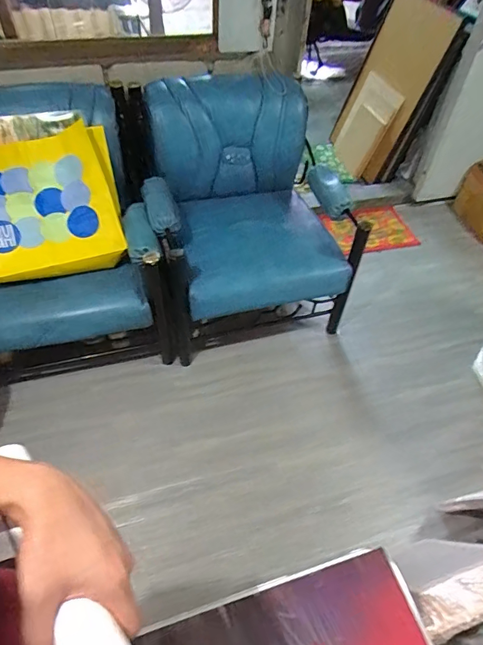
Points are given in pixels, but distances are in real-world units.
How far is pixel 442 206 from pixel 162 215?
74.78 inches

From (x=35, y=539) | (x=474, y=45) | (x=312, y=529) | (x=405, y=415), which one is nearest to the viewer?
(x=35, y=539)

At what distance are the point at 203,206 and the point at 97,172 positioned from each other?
1.309ft

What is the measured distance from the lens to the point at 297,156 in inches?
70.75

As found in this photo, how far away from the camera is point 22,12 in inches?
74.33

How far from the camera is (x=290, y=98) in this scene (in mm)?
1719

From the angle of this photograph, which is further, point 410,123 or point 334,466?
point 410,123

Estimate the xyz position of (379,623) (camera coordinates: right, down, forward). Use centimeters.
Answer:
(21.0, 45.6, 64.5)

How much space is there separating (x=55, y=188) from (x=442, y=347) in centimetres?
166.9

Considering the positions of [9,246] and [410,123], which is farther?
[410,123]

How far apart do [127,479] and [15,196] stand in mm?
1008

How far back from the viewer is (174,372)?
66.40 inches

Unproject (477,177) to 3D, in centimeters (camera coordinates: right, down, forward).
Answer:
(137.1, -84.4, 247.0)

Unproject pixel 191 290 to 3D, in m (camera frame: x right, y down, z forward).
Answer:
(-0.169, -0.110, 1.443)

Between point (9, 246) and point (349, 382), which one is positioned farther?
point (349, 382)

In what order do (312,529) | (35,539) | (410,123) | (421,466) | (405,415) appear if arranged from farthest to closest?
(410,123) → (405,415) → (421,466) → (312,529) → (35,539)

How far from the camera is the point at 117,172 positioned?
5.585ft

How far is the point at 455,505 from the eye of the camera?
1323 mm

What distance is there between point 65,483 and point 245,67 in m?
1.833

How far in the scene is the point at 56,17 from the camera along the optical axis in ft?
6.283

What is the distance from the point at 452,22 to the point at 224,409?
231.8cm

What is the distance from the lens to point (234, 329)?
1710 millimetres

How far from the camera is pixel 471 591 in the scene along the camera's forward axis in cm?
83.6
